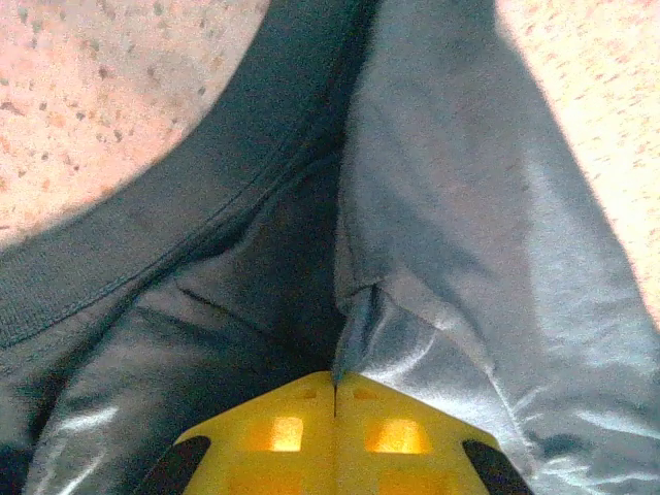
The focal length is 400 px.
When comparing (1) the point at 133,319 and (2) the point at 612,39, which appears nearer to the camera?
(1) the point at 133,319

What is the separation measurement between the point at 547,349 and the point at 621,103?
13.1 cm

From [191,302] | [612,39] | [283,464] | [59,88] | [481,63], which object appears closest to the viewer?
[283,464]

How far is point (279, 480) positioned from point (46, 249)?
0.348 feet

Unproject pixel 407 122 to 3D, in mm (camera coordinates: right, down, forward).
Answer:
(30, -48, 153)

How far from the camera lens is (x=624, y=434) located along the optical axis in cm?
28.5

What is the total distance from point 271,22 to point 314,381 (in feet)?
0.354

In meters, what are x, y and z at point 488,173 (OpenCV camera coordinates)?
(0.069, -0.032, 0.175)

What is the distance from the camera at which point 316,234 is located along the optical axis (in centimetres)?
15.2

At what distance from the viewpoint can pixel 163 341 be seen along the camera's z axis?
5.21 inches

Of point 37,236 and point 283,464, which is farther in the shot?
point 37,236

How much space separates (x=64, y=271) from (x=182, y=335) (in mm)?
41

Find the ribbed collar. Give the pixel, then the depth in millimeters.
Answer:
[156,242], 133 millimeters

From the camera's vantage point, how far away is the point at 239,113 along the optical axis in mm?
130

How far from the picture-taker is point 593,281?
0.220 meters

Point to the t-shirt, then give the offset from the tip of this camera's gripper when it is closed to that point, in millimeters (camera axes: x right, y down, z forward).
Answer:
(464,237), offset (59, -38, 85)

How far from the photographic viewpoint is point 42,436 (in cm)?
12.0

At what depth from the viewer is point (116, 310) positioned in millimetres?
128

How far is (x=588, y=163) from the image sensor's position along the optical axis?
0.201 metres
